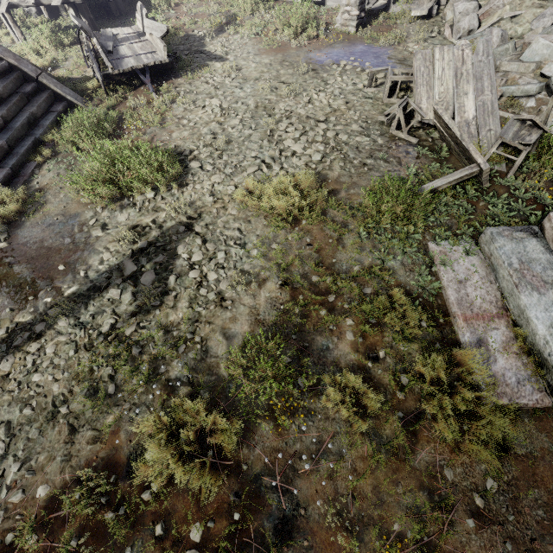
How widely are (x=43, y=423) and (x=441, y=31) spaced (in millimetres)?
13744

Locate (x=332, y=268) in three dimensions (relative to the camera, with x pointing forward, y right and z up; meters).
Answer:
(4.26, 0.86, 0.13)

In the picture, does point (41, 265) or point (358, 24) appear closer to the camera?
point (41, 265)

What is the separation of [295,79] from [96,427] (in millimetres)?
8852

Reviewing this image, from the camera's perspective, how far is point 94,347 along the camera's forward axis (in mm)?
3764

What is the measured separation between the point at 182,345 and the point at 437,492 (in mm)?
3435

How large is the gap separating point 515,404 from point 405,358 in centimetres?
117

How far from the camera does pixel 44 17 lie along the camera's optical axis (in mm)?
11922

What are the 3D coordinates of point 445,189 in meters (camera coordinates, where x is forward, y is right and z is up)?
(4.91, 3.00, 1.54)

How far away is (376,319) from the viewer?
375cm

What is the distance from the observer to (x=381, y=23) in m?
9.53

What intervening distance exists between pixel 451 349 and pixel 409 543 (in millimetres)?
2159

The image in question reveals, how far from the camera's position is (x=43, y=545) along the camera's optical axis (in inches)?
106

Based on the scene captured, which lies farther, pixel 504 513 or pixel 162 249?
pixel 162 249

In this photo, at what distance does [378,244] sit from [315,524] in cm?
361

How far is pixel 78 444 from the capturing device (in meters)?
3.15

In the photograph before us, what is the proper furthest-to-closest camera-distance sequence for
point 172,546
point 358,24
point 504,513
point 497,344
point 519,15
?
point 358,24 > point 519,15 > point 497,344 > point 504,513 > point 172,546

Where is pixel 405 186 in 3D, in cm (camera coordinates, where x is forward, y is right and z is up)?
(470, 220, 153)

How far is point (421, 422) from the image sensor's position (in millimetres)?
3320

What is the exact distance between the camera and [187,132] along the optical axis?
6.52m

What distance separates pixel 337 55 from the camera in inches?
328

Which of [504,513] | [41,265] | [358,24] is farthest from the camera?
[358,24]

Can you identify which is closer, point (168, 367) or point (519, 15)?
point (168, 367)
